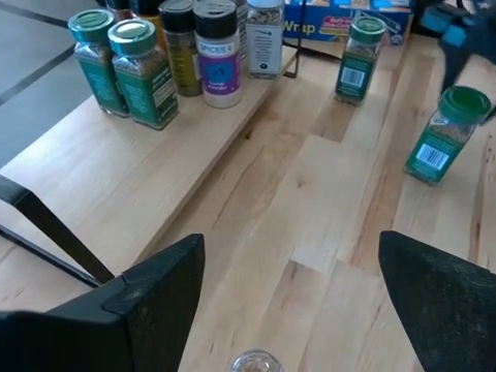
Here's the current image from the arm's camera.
Scanning this photo from top to bottom, which do you reach first, the green lid seen at column 88, row 25 or the green-labelled jar seen at column 465, row 104? the green lid
From the camera's view, is it untrue that the green lid seen at column 88, row 25 is not to the left of the green-labelled jar seen at column 465, row 104? yes
Suppose this picture is shown in a mirrored, selfie-style preview. Does the green lid seen at column 88, row 25 appear on the right or left side of the green-labelled jar seen at column 465, row 104? right
